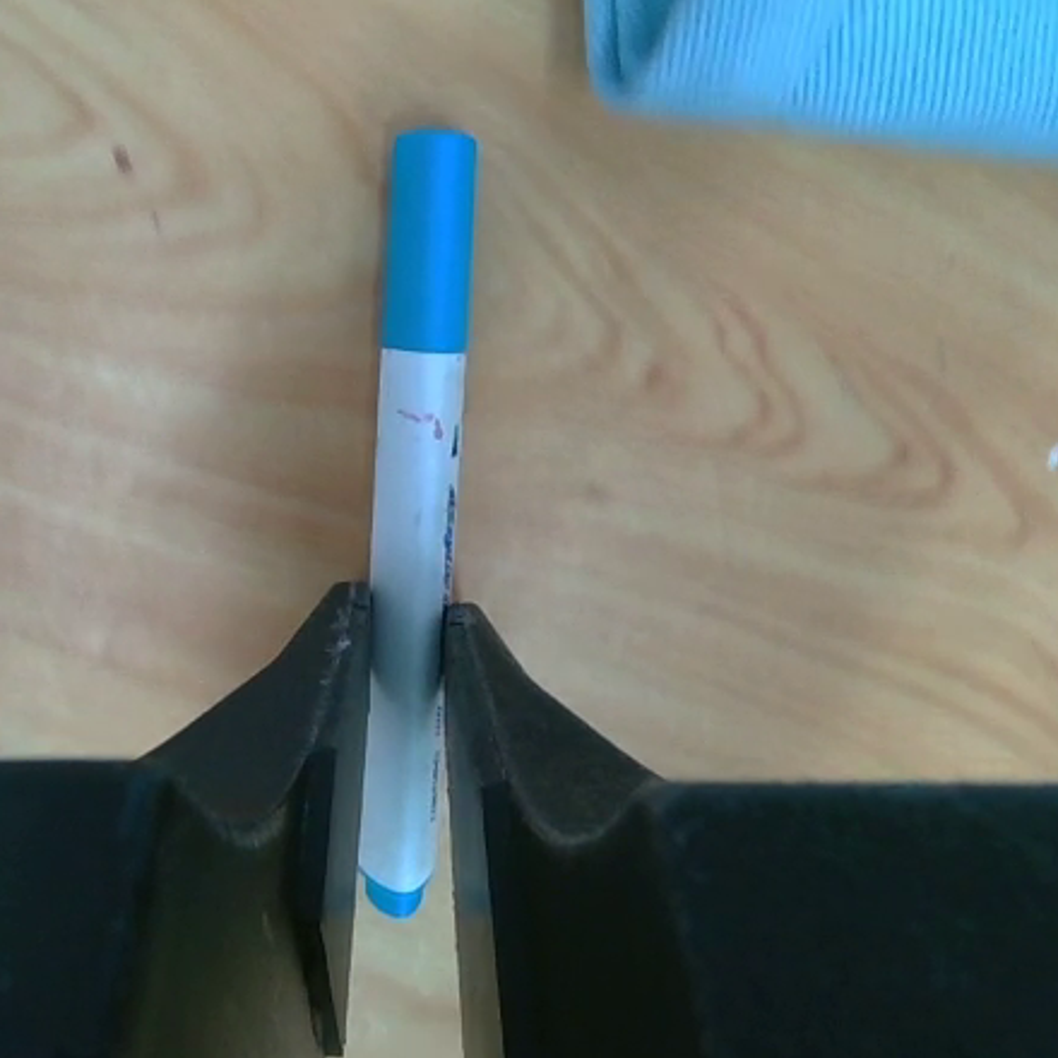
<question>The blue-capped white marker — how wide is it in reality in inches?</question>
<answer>Approx. 0.5 in.</answer>
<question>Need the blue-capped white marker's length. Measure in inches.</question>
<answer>Approx. 4.7 in.</answer>
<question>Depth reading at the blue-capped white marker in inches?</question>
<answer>Approx. 5.3 in.</answer>
